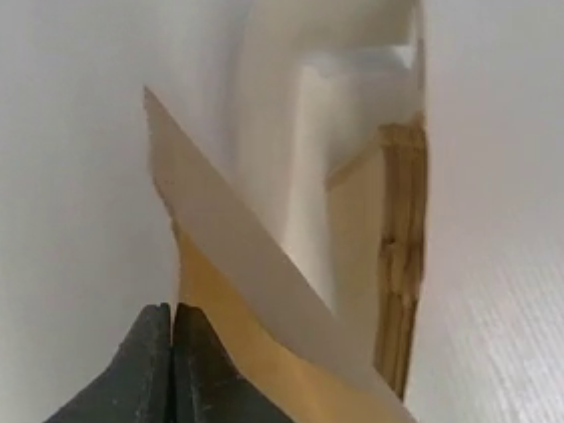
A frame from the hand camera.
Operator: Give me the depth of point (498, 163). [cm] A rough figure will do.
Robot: About 38cm.
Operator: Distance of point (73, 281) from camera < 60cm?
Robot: yes
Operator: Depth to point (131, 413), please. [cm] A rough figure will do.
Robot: I'd say 9cm.
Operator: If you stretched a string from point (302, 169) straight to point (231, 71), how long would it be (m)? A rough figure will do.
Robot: Just about 0.06m.
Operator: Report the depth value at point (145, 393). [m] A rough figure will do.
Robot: Close to 0.10m.
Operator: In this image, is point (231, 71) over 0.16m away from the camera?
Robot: yes
